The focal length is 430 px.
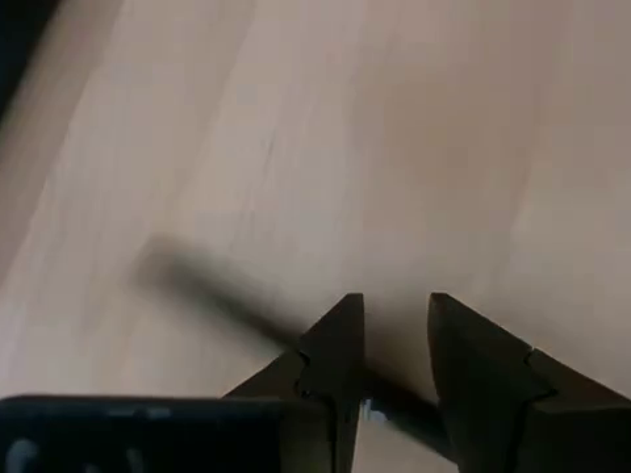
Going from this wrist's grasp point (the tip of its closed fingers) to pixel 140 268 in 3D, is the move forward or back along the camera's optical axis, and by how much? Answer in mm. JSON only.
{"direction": "forward", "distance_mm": 20}

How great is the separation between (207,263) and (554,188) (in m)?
0.098

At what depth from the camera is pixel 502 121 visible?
0.379 feet

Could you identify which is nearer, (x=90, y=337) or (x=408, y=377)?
(x=408, y=377)

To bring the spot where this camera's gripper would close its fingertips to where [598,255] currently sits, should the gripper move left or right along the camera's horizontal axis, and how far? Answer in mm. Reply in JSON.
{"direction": "right", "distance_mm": 55}

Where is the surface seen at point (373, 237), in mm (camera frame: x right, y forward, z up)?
(16, 116, 0)

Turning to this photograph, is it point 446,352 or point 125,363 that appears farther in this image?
point 125,363

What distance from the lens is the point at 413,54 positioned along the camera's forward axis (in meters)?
0.125

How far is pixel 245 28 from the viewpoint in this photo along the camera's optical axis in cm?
13.9

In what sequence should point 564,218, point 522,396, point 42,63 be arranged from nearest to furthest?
point 522,396
point 564,218
point 42,63

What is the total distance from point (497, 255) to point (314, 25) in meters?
0.089

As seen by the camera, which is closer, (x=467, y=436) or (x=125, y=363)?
(x=467, y=436)

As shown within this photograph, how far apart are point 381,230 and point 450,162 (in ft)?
0.089

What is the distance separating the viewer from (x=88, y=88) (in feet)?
0.478

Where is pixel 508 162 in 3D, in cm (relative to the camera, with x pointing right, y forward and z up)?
(5.3, 11.3, 2.0)

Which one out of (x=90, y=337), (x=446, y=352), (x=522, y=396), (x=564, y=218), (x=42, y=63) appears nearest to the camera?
(x=522, y=396)

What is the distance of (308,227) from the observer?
121 mm

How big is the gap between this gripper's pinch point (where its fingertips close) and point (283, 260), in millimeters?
32

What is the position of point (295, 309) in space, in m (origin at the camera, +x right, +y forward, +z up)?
(-0.005, 0.117, -0.020)

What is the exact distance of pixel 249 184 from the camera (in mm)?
127

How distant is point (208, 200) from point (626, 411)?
11.3cm

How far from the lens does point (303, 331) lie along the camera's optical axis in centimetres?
11.5

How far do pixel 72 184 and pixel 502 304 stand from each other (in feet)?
0.437

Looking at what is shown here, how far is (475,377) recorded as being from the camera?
7.1 cm

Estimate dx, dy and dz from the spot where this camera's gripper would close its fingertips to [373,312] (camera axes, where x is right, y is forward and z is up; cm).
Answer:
(-0.2, 0.3, 0.0)

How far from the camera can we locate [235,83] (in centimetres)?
13.5

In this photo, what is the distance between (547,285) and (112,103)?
0.142m
